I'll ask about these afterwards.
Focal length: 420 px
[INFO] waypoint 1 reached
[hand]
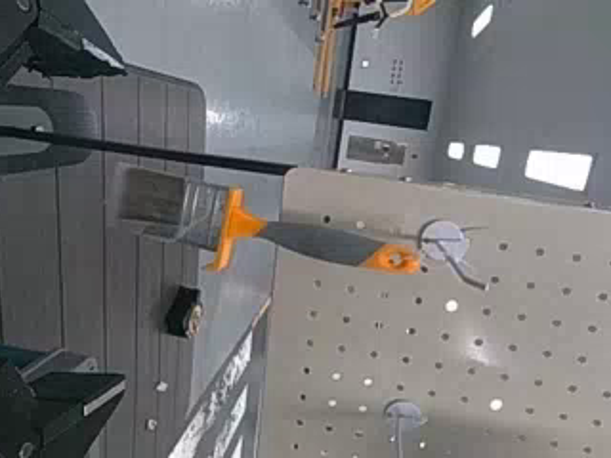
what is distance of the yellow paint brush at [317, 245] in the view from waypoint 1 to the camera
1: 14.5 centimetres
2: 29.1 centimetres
2
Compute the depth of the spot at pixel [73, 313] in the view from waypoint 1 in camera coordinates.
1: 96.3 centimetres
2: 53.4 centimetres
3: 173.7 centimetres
2
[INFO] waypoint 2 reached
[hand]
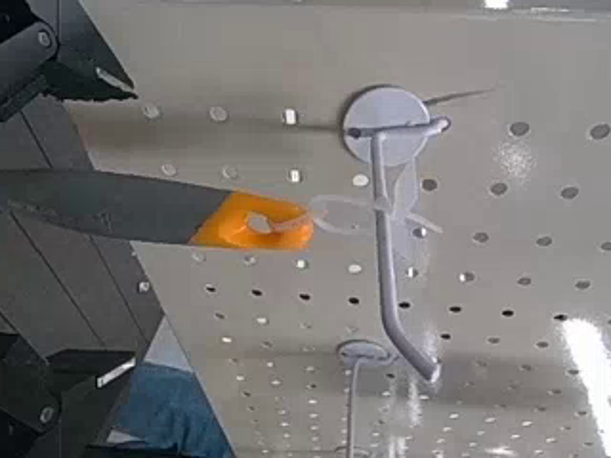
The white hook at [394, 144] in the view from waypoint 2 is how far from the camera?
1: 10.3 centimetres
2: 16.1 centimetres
2
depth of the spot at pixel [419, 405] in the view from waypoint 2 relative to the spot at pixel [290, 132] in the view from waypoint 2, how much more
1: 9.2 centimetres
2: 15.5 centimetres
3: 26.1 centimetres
2
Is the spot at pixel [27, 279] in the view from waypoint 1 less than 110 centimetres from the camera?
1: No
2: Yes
2
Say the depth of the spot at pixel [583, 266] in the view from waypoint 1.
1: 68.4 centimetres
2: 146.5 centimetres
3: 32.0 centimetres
3
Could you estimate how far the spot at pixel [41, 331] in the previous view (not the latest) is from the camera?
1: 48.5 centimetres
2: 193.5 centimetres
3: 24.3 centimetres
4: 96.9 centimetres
1
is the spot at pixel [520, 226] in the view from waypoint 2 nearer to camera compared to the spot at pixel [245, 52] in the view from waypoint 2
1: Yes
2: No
2
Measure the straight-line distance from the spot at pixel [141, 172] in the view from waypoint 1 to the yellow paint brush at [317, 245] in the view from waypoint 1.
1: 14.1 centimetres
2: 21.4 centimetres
1
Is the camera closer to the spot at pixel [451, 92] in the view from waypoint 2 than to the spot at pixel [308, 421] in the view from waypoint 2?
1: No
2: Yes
2
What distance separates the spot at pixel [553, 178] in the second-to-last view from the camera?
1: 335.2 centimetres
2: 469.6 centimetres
1
